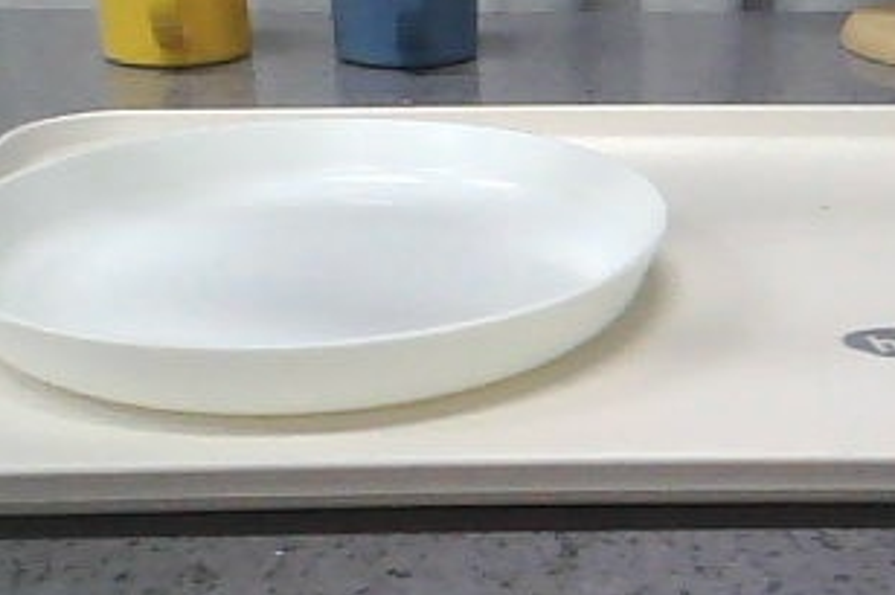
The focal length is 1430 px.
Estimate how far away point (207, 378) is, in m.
0.288
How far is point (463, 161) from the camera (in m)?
0.446
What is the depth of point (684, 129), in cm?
50.1
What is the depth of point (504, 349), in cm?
30.6
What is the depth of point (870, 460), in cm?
26.0
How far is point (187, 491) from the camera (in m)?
0.260
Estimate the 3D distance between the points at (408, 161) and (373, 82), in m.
0.199
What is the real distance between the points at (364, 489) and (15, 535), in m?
0.066
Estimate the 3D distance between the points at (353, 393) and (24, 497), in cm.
6.8
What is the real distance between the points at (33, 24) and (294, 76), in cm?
14.4
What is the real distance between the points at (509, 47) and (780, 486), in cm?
55.8
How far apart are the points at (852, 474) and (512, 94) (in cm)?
56.2
